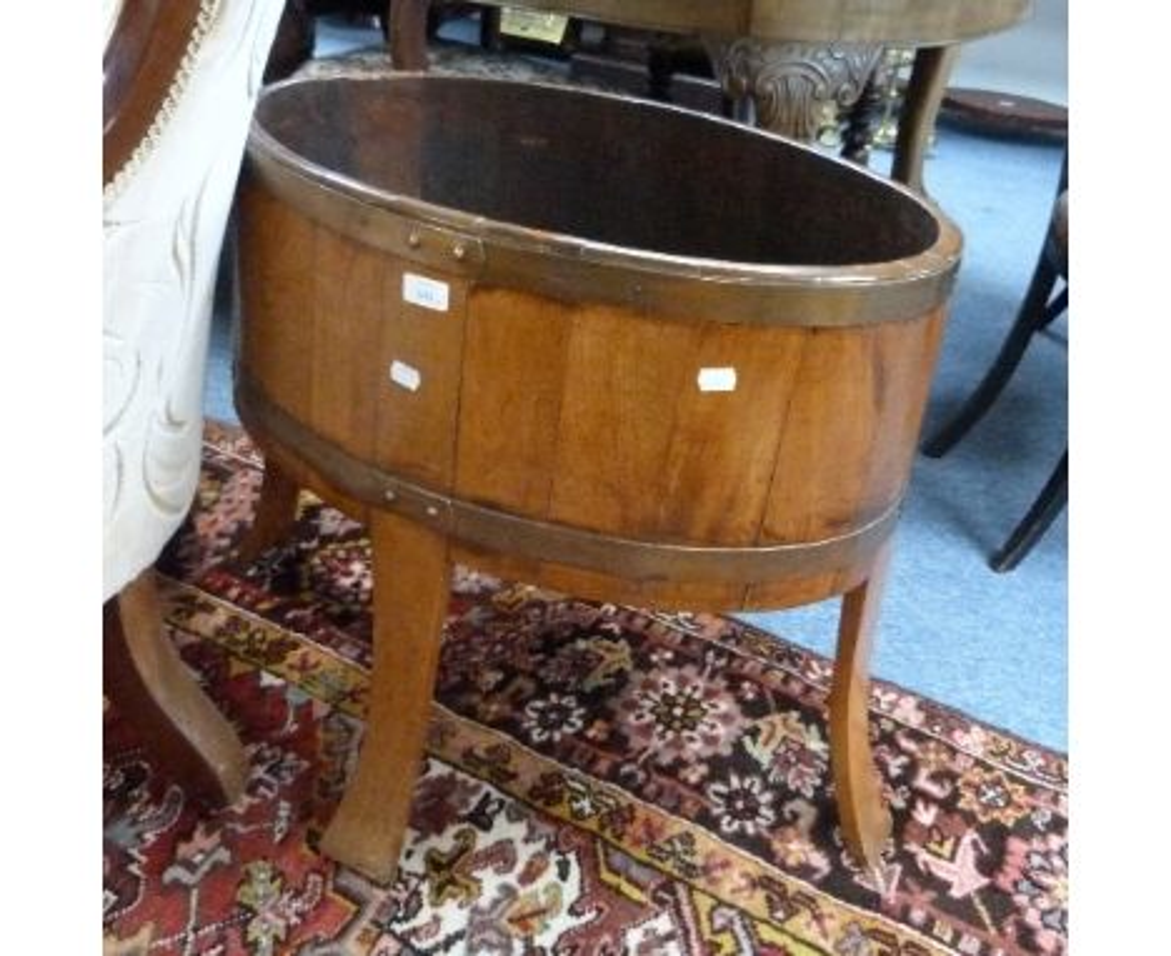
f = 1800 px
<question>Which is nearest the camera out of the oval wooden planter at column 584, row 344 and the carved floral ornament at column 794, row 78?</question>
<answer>oval wooden planter</answer>
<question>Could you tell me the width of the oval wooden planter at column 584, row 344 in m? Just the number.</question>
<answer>0.64</answer>
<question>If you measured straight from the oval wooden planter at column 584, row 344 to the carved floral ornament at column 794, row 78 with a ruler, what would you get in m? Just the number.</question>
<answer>0.64</answer>
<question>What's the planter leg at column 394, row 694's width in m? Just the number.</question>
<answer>0.05</answer>
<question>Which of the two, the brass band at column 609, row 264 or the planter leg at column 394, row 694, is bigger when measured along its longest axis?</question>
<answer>brass band</answer>
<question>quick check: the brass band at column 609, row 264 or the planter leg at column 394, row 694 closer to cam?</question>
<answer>brass band</answer>
